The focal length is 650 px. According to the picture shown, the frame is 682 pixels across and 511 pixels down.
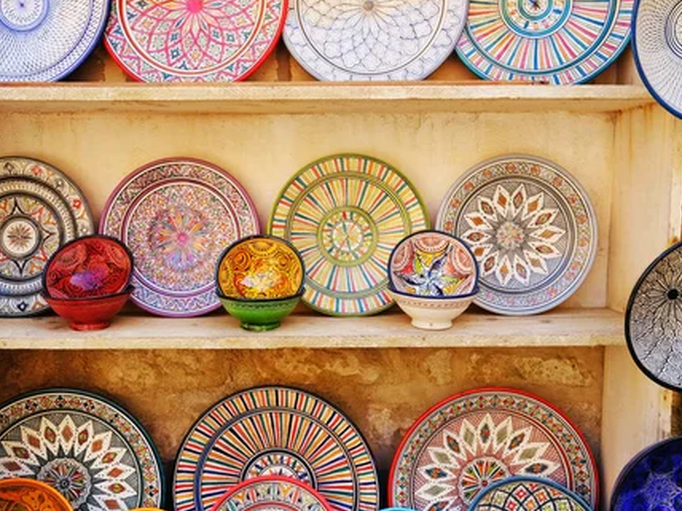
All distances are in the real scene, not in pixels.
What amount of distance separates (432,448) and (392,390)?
0.17 metres

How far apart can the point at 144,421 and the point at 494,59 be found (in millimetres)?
1234

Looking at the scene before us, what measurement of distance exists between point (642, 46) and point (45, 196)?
1327 mm

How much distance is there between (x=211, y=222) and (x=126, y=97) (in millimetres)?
380

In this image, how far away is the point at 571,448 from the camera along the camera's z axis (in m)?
1.60

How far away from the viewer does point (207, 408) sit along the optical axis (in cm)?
161

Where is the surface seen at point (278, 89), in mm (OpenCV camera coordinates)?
(-128, -334, 1306)

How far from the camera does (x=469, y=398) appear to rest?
1.60 metres

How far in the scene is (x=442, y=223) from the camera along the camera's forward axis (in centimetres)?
157

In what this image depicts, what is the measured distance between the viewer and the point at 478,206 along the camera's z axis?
159cm

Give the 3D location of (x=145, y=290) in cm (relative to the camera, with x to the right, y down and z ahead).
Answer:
(-47, 8, 153)

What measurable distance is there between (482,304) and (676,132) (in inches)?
21.3

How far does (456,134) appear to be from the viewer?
1609 mm

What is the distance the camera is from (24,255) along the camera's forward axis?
1.51 metres

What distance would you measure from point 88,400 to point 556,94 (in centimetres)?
127

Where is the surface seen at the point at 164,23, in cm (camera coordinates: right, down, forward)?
(-41, -54, 150)

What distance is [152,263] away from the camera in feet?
5.07

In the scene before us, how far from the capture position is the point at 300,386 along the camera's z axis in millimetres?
1643
